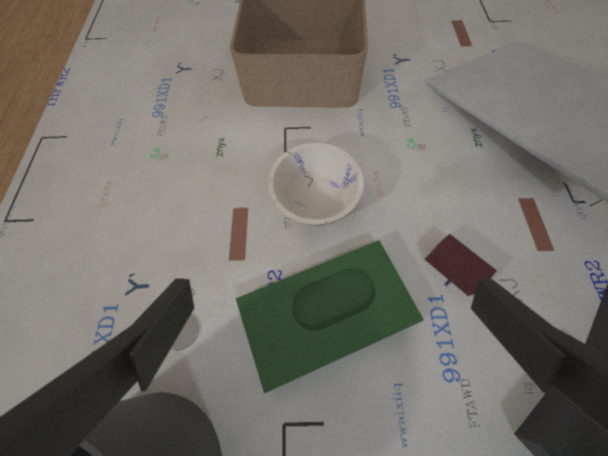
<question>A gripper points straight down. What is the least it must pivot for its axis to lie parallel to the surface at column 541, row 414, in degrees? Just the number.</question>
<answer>0</answer>
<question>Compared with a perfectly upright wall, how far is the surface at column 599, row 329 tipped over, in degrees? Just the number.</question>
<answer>40</answer>
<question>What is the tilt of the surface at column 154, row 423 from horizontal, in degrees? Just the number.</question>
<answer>90</answer>
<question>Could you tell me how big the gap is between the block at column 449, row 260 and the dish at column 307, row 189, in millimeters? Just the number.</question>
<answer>65</answer>
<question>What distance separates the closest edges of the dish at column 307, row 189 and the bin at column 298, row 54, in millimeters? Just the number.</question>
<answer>70</answer>
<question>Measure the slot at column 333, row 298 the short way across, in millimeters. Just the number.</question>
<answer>31</answer>
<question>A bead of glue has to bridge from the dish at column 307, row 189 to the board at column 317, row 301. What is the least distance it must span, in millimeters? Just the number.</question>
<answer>24</answer>
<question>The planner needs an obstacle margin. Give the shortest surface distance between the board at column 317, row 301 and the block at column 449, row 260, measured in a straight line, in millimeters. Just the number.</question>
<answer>29</answer>
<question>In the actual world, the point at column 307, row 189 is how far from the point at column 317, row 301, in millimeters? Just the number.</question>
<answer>95</answer>
